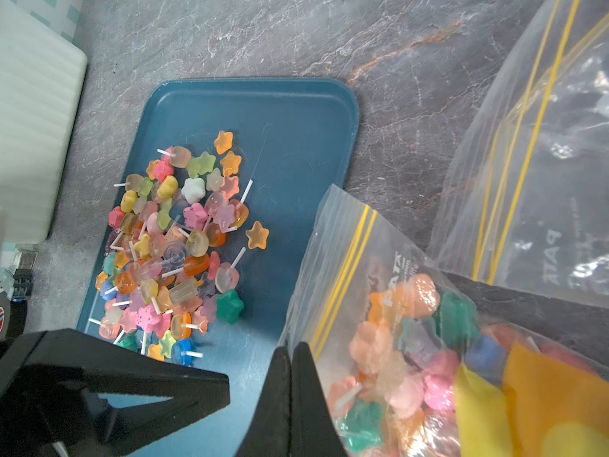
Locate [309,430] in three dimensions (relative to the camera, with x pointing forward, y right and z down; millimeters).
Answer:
(62, 1, 44)

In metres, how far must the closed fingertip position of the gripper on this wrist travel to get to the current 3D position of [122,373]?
0.086

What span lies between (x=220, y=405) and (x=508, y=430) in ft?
0.442

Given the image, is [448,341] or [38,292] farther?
[38,292]

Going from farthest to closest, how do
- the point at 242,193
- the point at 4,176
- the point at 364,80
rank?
the point at 4,176 > the point at 242,193 > the point at 364,80

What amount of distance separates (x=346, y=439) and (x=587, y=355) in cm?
12.0

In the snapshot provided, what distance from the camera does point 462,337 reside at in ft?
0.434

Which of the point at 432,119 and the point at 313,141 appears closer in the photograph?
the point at 432,119

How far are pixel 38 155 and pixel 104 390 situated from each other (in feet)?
1.411

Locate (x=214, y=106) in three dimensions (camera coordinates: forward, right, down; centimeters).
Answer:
(25.8, -9.5, -11.9)

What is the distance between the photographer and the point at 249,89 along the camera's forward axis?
0.791ft

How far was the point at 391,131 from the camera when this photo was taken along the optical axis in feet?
0.608

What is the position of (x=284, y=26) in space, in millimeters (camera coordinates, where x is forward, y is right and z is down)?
(241, -20, -182)

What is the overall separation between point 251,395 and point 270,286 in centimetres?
7.7

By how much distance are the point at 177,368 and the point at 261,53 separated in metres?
0.260

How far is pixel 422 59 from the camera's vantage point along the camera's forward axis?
18.4 centimetres

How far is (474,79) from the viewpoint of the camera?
0.168 meters

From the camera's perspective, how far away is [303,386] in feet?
0.244

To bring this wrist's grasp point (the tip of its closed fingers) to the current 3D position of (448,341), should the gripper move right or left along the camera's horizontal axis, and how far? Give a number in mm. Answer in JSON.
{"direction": "right", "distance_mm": 76}

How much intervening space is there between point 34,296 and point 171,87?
1.235 feet

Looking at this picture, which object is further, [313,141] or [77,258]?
[77,258]

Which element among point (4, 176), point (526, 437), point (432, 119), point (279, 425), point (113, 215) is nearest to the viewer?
point (279, 425)

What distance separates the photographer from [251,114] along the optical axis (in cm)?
23.6

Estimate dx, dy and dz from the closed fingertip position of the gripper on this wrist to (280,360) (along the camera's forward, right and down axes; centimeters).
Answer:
(-1.2, -0.2, -0.8)

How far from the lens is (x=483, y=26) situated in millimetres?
171

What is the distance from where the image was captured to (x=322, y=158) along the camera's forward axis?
20.0 centimetres

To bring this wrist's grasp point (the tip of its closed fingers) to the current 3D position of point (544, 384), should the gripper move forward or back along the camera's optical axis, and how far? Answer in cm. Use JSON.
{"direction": "forward", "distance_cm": 1.7}
